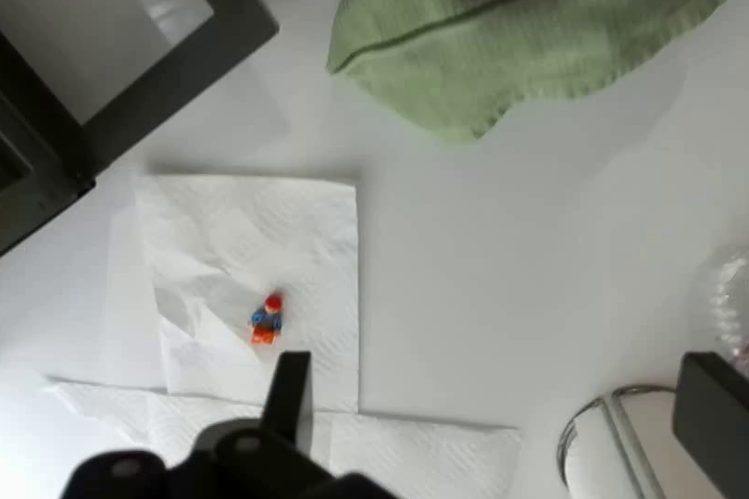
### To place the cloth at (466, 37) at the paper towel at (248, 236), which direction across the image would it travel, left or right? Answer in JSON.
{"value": "left"}

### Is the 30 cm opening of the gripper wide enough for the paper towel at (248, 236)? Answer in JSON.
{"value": true}

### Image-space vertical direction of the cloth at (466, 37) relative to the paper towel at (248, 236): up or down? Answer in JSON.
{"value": "up"}

